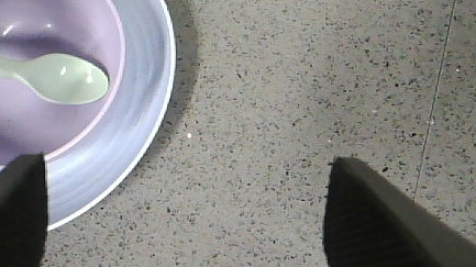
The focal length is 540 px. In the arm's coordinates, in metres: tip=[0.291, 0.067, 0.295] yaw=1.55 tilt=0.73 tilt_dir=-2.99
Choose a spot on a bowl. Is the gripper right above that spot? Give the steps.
Bowl: pixel (21, 10)
Where the gripper would land: (238, 233)
Offset right in the image ≈ -0.150 m
Offset up in the image ≈ 0.148 m
Image right, in the arm's axes = (cos(yaw), sin(yaw)) = (cos(1.55), sin(1.55)) = (0.021, 1.000)
Image up, in the arm's axes = (-sin(yaw), cos(yaw)) = (-1.000, 0.021)
Move = offset right × image right + offset up × image up = -0.150 × (0.021, 1.000) + 0.148 × (-1.000, 0.021) = (-0.151, -0.147) m
Goal = tip + move = (0.291, 0.067) + (-0.151, -0.147) = (0.140, -0.080) m
Length of the move = √((-0.151)² + (-0.147)²) = 0.211 m
Lined up (within 0.02 m)? 0.211 ≥ 0.02, so no
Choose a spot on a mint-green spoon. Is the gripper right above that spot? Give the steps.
Mint-green spoon: pixel (61, 77)
Where the gripper would land: (238, 233)
Offset right in the image ≈ -0.115 m
Offset up in the image ≈ 0.097 m
Image right, in the arm's axes = (cos(yaw), sin(yaw)) = (cos(1.55), sin(1.55)) = (0.021, 1.000)
Image up, in the arm's axes = (-sin(yaw), cos(yaw)) = (-1.000, 0.021)
Move = offset right × image right + offset up × image up = -0.115 × (0.021, 1.000) + 0.097 × (-1.000, 0.021) = (-0.099, -0.113) m
Goal = tip + move = (0.291, 0.067) + (-0.099, -0.113) = (0.192, -0.046) m
Length of the move = √((-0.099)² + (-0.113)²) = 0.150 m
Lined up (within 0.02 m)? 0.150 ≥ 0.02, so no
